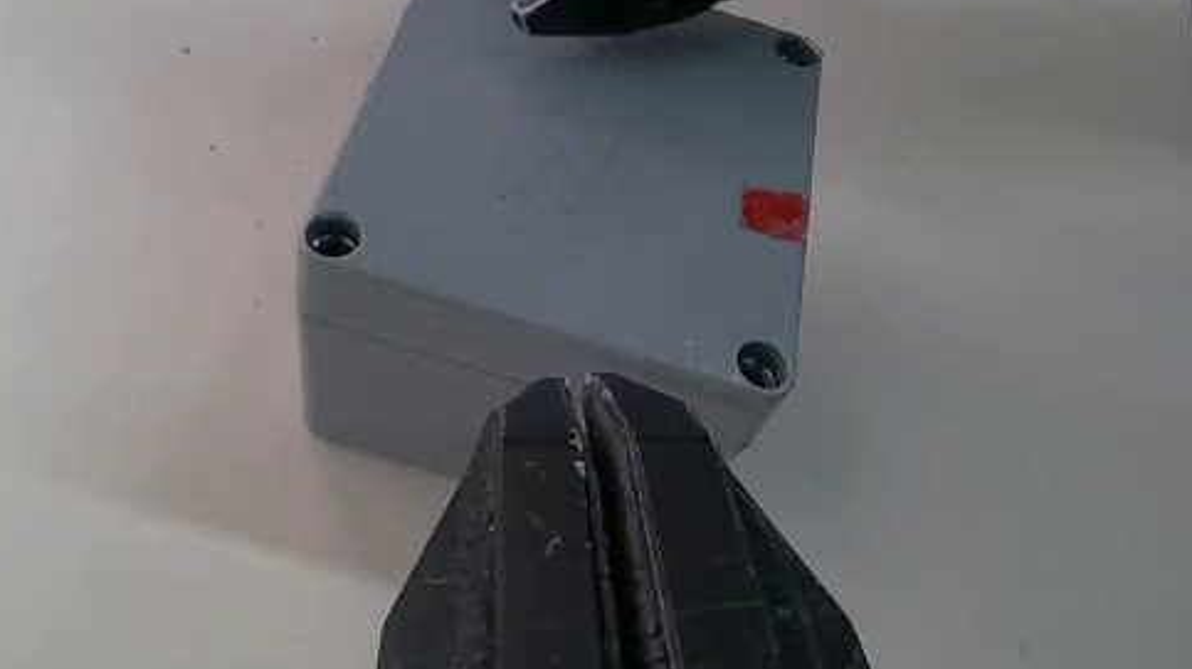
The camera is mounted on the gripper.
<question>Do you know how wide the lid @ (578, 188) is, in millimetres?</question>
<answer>68 millimetres</answer>
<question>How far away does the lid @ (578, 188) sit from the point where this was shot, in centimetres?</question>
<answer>14.1 centimetres</answer>
